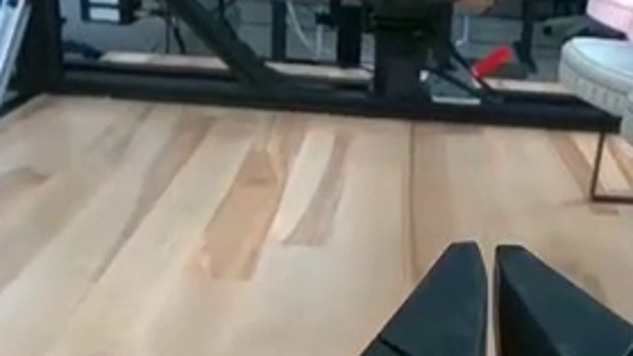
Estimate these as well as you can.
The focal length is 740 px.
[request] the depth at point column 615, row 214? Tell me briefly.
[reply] I'd say 55.8 cm.
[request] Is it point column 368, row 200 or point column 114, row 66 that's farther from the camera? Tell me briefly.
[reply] Point column 114, row 66 is further.
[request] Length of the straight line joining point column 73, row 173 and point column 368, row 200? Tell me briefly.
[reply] The distance is about 22.8 cm.
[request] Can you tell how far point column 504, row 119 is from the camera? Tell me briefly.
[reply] Somewhere near 74.3 cm.
